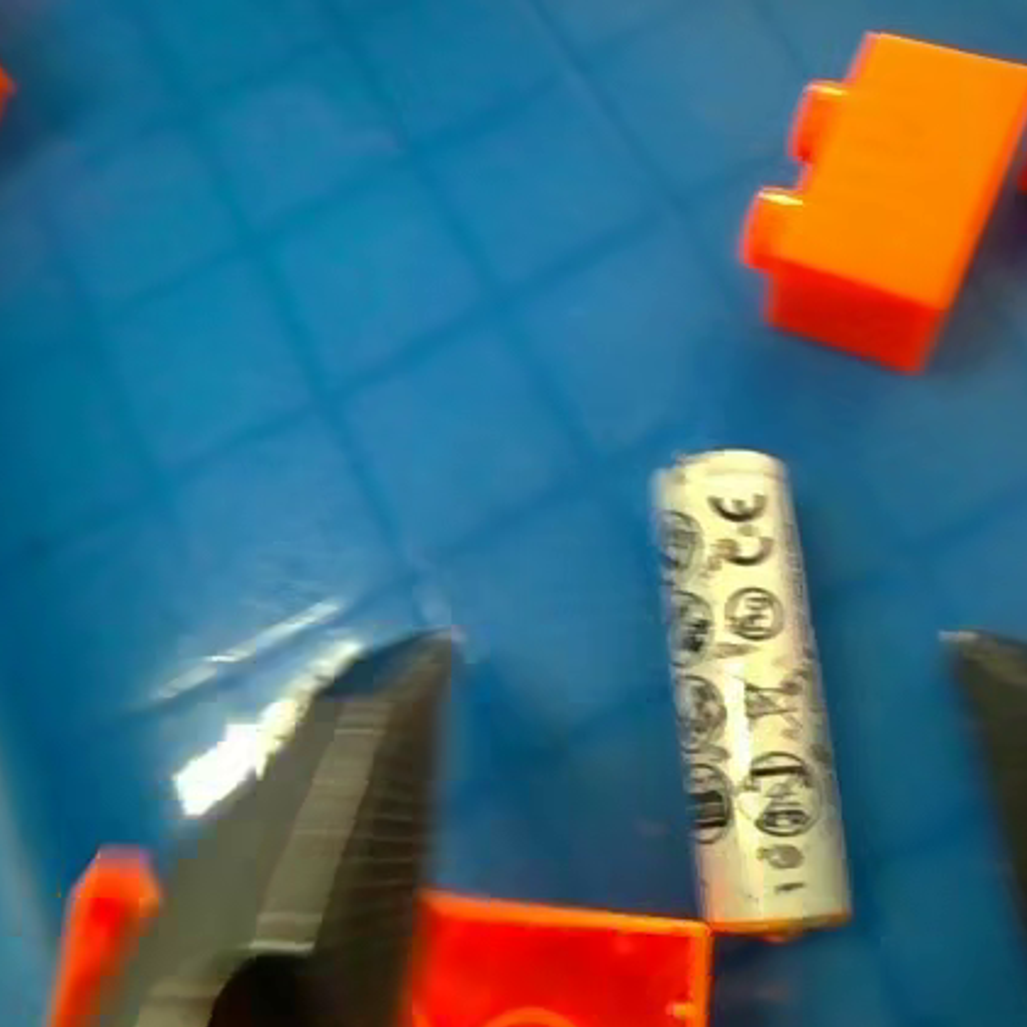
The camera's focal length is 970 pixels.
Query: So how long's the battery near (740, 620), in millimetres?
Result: 53
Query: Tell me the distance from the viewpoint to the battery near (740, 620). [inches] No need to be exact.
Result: 4
